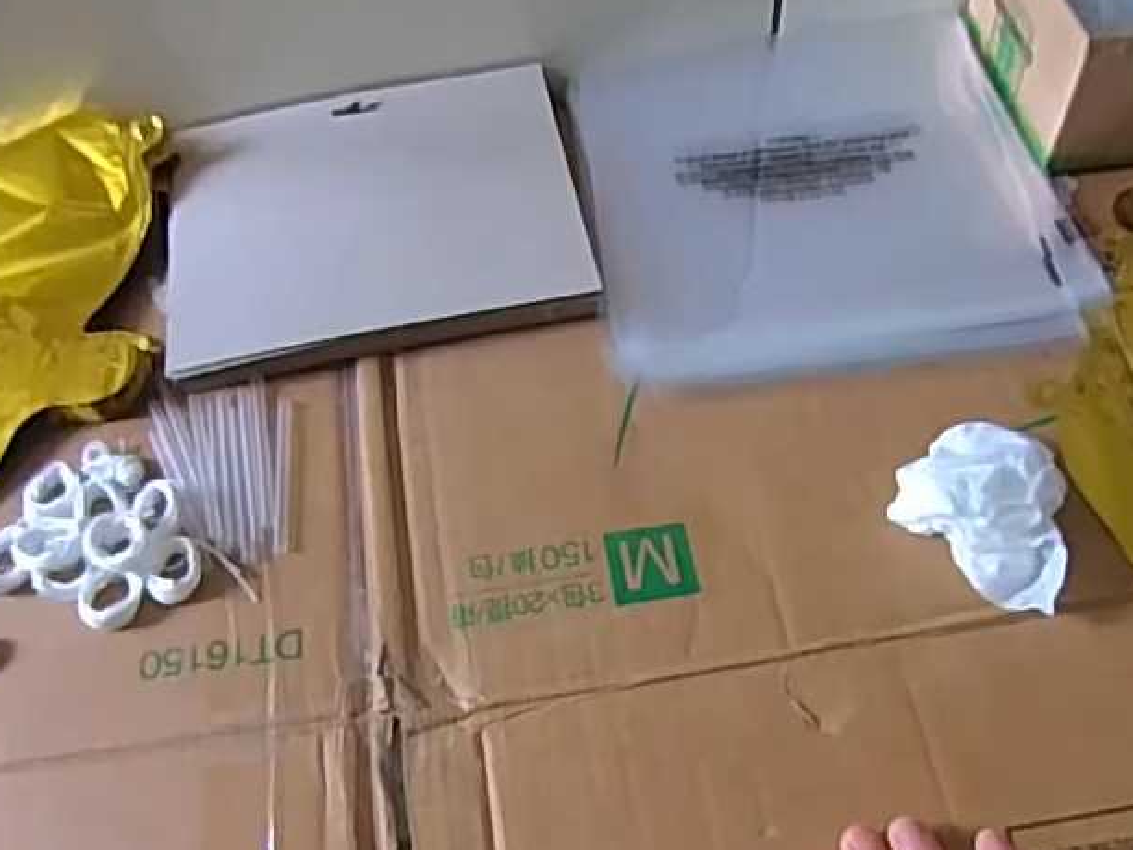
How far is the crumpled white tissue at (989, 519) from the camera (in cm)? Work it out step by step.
Endpoints: (995, 424), (995, 607)
Physical span ≈ 6.9 cm
Span in the image = 607 - 424 = 183 px
Focal length ≈ 1090 px
Distance = focal length · physical span / span in the image = 1090 · 6.9 / 183 = 41.1 cm
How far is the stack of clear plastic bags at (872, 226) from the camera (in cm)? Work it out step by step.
Endpoints: (608, 337), (1095, 257)
Physical span ≈ 23.9 cm
Span in the image = √((1095 - 608)² + (337 - 257)²) = 494 px
Distance = focal length · physical span / span in the image = 1090 · 23.9 / 494 = 52.7 cm
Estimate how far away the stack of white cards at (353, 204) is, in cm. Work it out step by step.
Endpoints: (164, 265), (578, 190)
Physical span ≈ 19.7 cm
Span in the image = √((578 - 164)² + (265 - 190)²) = 421 px
Distance = focal length · physical span / span in the image = 1090 · 19.7 / 421 = 51.0 cm
